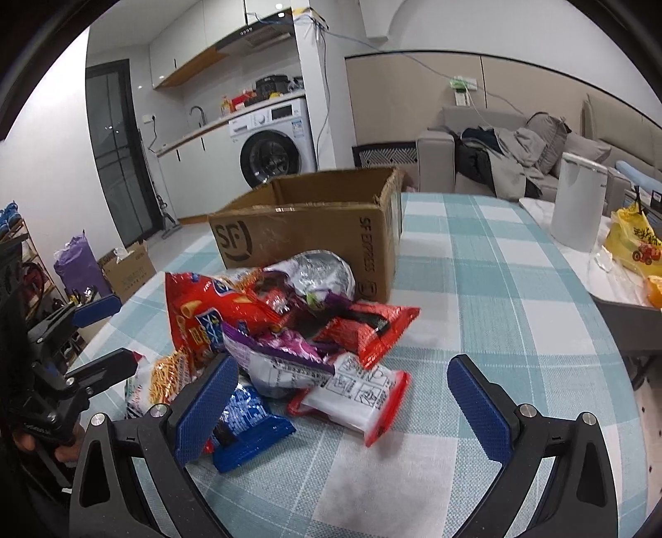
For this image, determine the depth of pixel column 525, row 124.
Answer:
Around 111.2 cm.
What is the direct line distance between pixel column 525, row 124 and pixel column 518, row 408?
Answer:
Around 193.8 cm.
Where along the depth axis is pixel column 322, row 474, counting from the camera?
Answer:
Around 12.0 cm.
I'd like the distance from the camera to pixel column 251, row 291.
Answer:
Around 22.9 cm.
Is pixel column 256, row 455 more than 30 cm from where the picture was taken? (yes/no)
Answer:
No.
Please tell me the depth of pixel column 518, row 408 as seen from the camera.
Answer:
Around 6.1 cm.
